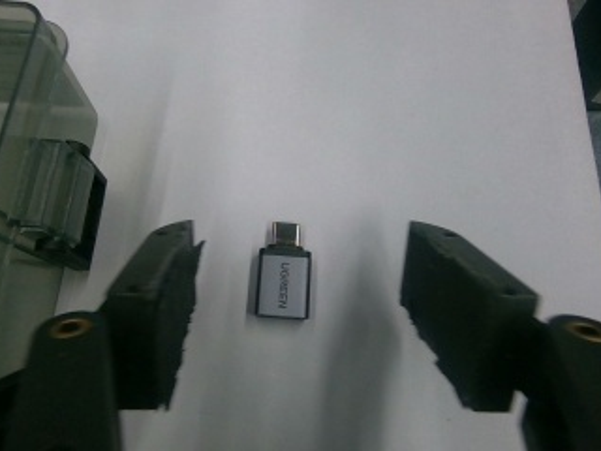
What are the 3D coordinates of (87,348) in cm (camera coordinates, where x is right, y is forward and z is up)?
(-2.9, 5.3, -1.7)

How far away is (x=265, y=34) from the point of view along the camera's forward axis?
0.451 feet

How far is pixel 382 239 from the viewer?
0.12 m

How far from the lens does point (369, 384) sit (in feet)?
0.35

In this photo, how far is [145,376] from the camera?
2.46 inches

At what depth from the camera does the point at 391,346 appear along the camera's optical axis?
0.366 ft

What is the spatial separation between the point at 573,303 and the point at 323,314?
7.1 centimetres

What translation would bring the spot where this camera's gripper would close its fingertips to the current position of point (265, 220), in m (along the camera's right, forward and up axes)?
(-0.010, 0.005, 0.008)

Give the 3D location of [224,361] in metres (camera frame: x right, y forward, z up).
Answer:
(-0.020, 0.105, -0.036)

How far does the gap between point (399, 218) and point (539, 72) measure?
0.07 m

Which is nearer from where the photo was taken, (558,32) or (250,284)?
(250,284)

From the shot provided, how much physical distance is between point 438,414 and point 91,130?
12.4 cm

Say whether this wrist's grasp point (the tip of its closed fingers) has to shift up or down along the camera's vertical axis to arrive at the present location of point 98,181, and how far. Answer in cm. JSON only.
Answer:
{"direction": "up", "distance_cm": 1.8}

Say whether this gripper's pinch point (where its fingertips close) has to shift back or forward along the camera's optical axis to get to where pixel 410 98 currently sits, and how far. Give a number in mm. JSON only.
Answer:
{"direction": "forward", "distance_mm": 23}

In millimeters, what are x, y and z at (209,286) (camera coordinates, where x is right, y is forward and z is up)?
(-25, 111, -17)

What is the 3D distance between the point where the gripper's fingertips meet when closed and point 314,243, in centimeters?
0.6

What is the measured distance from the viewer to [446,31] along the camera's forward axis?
0.478 feet

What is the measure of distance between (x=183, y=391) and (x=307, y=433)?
0.03 m

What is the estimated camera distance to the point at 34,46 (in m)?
0.08

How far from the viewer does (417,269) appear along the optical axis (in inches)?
3.54

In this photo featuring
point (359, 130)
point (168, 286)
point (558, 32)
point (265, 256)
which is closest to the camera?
point (168, 286)

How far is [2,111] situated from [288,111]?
0.289 ft

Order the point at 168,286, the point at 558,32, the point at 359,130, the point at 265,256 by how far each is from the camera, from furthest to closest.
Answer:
the point at 558,32 → the point at 359,130 → the point at 265,256 → the point at 168,286

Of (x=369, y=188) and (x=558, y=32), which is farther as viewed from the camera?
(x=558, y=32)

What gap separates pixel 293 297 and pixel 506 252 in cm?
6.5

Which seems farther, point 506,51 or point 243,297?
point 506,51

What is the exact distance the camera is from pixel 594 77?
37.1cm
